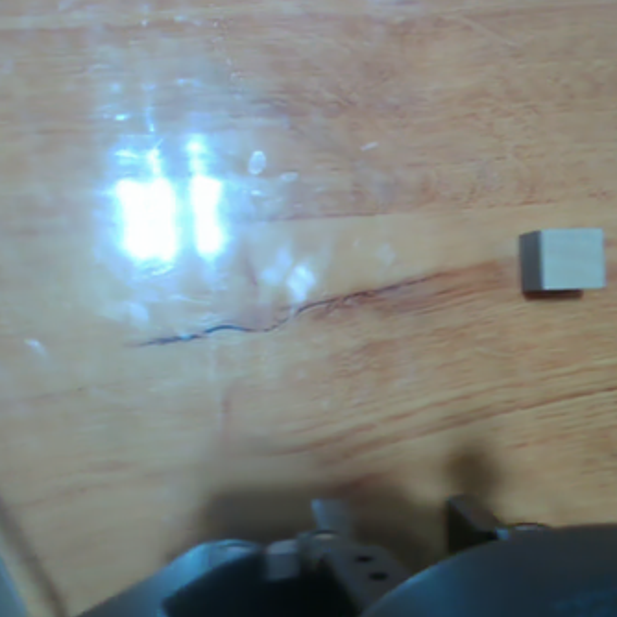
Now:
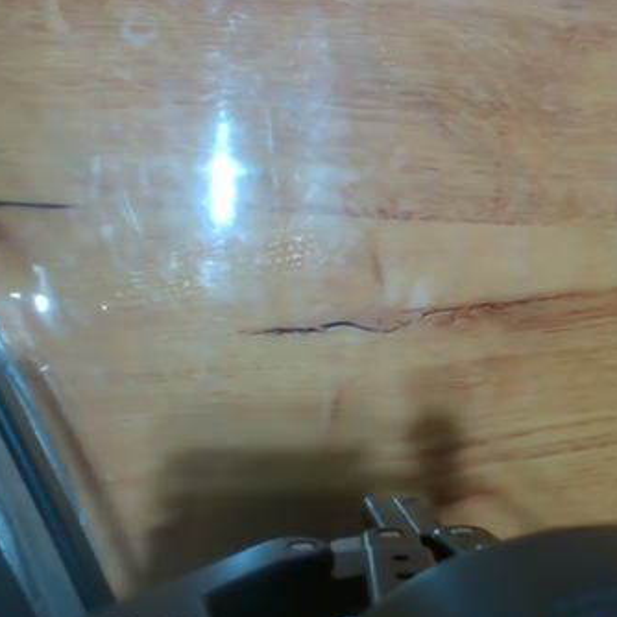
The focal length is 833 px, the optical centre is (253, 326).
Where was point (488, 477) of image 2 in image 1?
[381, 460]
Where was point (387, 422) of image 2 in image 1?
[276, 417]
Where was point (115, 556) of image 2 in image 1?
[26, 578]
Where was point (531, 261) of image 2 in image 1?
[396, 247]
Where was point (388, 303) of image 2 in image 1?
[265, 303]
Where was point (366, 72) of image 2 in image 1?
[217, 85]
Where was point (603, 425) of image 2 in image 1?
[485, 397]
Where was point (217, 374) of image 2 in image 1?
[106, 389]
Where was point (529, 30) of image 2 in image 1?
[367, 29]
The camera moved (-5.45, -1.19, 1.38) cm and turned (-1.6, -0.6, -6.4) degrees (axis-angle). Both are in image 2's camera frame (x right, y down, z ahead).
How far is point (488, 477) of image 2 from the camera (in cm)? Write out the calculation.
Same point in image 1: (381, 460)
Lens distortion: small
Without the rotation = (381, 460) rotated by (1.6, 0.6, 6.4) degrees = (375, 450)
Parallax in x = 375 - 488 = -113 px
Pixels from centre = 375 - 253 = 122 px
Depth = (focal length * move right - pixels from centre * move ahead) / parallax = (833 * (-5.45) - 122 * 1.38) / (-113) = (-4539.85 - 168.36) / (-113) = -4708.21 / (-113) = 41.7 cm
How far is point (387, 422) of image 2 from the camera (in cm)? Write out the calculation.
Same point in image 1: (276, 417)
Lens distortion: small
Without the rotation = (276, 417) rotated by (1.6, 0.6, 6.4) degrees = (276, 396)
Parallax in x = 276 - 387 = -111 px
Pixels from centre = 276 - 253 = 23 px
Depth = (focal length * move right - pixels from centre * move ahead) / parallax = (833 * (-5.45) - 23 * 1.38) / (-111) = (-4539.85 - 31.74) / (-111) = -4571.59 / (-111) = 41.2 cm
